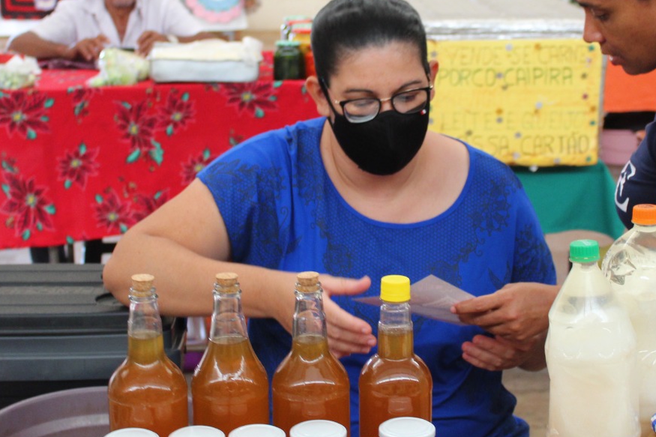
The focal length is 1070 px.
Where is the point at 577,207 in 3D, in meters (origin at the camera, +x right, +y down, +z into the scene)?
(0.98, -0.04, 4.17)

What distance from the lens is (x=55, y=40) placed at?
5.01m

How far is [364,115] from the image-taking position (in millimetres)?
1829

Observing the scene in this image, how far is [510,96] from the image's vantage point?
156 inches

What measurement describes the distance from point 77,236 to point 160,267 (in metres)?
2.20

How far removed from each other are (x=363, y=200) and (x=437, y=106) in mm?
2117

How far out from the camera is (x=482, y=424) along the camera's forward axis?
194cm

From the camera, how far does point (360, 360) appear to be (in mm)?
1918

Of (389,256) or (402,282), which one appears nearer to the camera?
(402,282)

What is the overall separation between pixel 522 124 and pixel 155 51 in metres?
1.39

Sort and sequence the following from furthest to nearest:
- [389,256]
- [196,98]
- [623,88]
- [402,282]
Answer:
[623,88] > [196,98] > [389,256] > [402,282]

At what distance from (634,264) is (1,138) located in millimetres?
2946

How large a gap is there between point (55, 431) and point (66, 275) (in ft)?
1.45

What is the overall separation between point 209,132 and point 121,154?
0.33 meters

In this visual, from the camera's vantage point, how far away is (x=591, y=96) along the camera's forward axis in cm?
394

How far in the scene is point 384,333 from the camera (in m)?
1.34

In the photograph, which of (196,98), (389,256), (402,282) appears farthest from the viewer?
(196,98)

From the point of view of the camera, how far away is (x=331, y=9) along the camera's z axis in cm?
189

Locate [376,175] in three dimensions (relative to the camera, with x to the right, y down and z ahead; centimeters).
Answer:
(9, -8, 193)

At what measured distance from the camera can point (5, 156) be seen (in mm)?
3871

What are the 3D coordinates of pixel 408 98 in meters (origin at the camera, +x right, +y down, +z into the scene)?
(0.14, -0.21, 1.84)

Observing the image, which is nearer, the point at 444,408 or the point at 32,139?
the point at 444,408

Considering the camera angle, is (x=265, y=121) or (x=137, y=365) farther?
(x=265, y=121)
